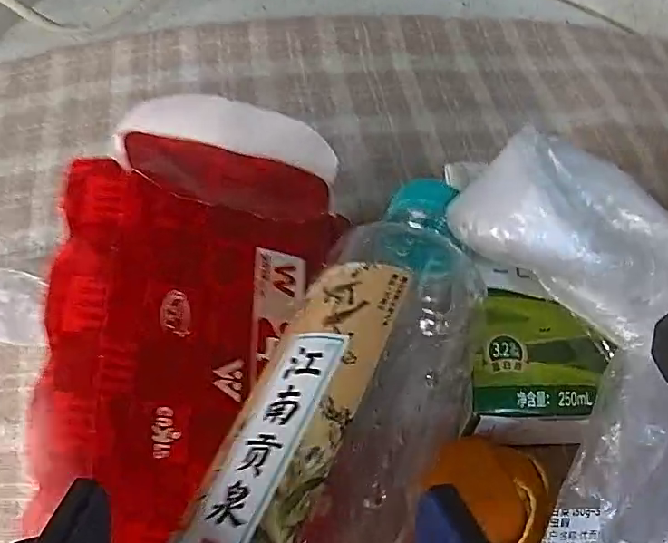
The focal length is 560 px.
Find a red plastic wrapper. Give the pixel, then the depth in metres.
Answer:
(155, 319), 0.154 metres

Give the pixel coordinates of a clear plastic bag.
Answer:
(618,319)

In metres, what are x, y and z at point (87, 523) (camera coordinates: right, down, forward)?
(-0.045, 0.046, 0.088)

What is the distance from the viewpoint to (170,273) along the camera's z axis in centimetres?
16.0

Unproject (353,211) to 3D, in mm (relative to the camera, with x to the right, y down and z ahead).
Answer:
(9, -27, 253)

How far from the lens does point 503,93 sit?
297 millimetres

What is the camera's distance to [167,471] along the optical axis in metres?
0.142

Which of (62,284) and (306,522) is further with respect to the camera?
(62,284)

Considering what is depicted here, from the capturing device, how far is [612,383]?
144 mm

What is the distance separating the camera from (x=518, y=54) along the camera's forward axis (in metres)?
0.316

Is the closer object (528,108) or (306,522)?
(306,522)

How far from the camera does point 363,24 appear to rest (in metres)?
0.310

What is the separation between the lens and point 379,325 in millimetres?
133

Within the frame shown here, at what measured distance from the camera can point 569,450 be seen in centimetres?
17.3

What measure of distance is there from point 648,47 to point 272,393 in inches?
14.52

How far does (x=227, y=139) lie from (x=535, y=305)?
0.119 metres

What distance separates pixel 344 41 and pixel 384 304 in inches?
8.64

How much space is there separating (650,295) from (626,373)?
0.075 ft

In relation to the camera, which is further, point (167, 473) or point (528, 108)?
point (528, 108)

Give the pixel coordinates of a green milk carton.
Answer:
(537, 365)

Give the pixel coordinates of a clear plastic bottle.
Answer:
(282, 464)
